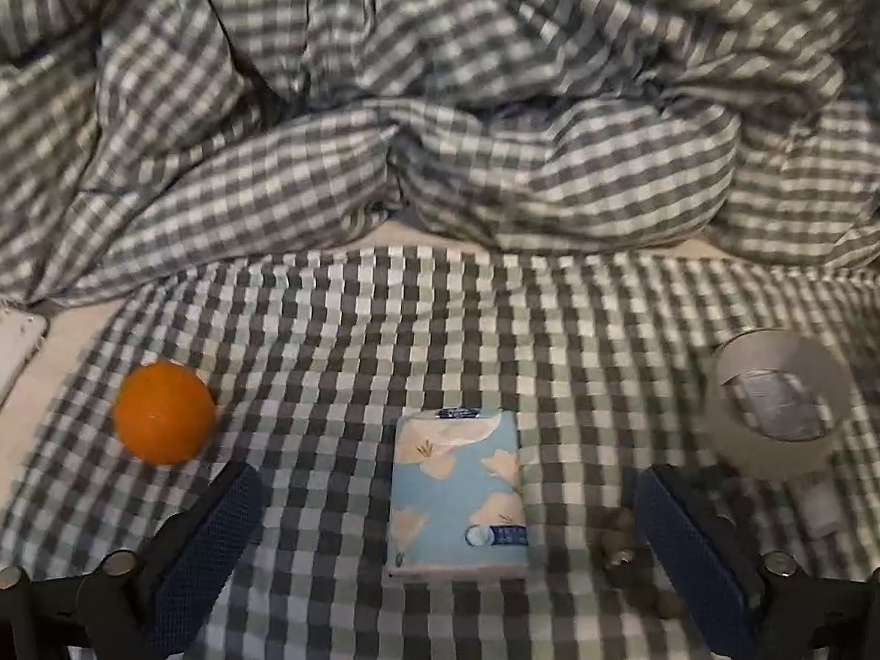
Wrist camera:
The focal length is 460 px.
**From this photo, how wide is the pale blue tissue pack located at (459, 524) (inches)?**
2.0 in

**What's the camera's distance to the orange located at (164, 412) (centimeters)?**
19.1 cm

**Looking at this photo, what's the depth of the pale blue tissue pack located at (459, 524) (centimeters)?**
16.1 cm

